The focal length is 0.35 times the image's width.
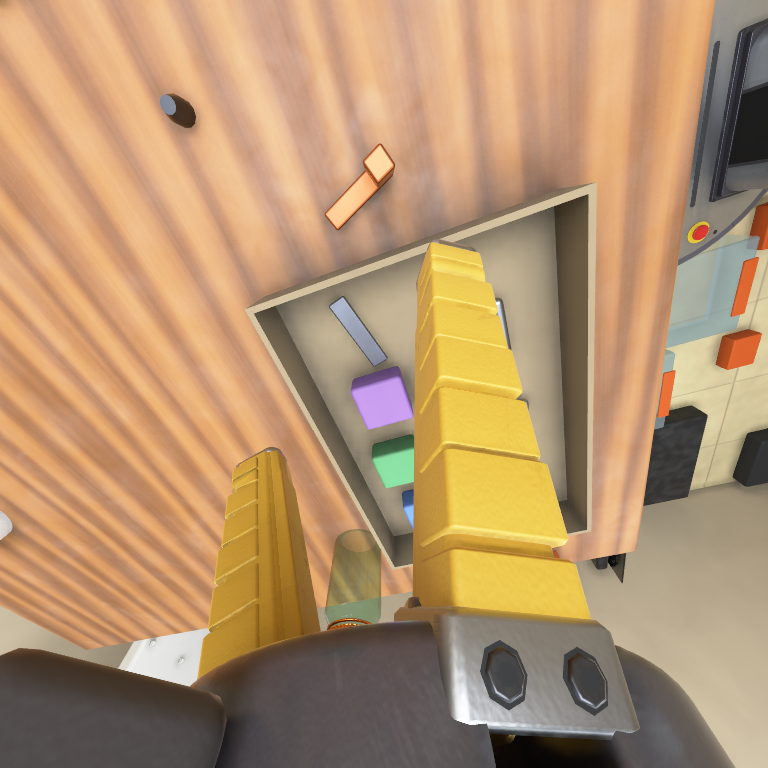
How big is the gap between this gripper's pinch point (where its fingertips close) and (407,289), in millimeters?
164

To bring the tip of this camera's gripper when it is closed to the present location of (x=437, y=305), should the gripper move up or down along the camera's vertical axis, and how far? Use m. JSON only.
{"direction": "up", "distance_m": 0.036}

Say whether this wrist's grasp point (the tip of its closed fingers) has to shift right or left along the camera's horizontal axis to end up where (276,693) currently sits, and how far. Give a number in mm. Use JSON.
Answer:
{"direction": "left", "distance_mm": 18}

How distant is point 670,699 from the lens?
1.34 inches

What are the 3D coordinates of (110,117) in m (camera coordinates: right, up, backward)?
(-0.193, 0.188, -0.208)

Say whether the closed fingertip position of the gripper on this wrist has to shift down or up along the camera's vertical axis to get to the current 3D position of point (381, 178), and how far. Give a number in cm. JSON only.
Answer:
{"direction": "up", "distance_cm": 15.1}

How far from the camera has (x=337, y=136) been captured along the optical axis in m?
0.214

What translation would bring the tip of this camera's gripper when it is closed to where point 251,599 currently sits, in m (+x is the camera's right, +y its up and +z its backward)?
(-0.042, -0.040, 0.061)

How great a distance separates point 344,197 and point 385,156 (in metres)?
0.053

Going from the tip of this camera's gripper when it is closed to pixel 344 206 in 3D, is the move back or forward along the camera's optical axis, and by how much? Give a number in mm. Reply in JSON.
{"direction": "forward", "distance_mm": 91}

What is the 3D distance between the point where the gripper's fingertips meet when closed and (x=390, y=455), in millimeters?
197

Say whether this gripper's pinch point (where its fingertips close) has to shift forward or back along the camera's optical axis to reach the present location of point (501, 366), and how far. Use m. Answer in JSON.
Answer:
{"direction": "back", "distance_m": 0.081}

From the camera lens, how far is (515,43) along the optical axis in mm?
191

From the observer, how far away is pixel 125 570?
482 millimetres

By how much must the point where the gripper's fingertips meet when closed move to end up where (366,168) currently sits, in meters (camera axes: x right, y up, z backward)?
(-0.018, 0.156, -0.049)

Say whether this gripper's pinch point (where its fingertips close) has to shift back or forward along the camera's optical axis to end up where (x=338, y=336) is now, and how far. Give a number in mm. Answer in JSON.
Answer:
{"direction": "forward", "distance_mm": 148}

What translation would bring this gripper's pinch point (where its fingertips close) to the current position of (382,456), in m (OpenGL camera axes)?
(-0.008, -0.063, -0.189)

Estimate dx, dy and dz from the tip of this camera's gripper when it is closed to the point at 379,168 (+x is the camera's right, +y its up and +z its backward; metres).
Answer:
(-0.009, 0.156, -0.048)
